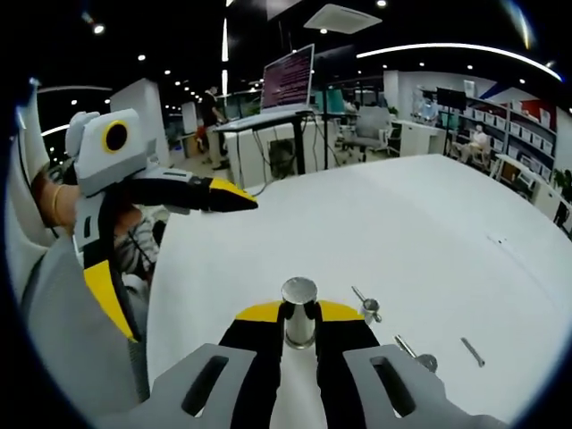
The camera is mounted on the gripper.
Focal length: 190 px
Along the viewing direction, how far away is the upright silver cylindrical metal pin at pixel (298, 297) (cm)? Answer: Roughly 9.7 cm
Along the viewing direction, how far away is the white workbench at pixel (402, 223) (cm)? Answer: Roughly 29.5 cm
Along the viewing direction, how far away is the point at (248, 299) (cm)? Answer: Roughly 19.9 cm
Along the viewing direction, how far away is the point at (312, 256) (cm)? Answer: Roughly 25.2 cm
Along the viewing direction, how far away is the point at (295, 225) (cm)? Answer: Roughly 31.8 cm
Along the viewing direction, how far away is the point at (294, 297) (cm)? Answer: Roughly 9.7 cm
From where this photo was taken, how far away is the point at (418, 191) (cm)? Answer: Roughly 39.6 cm
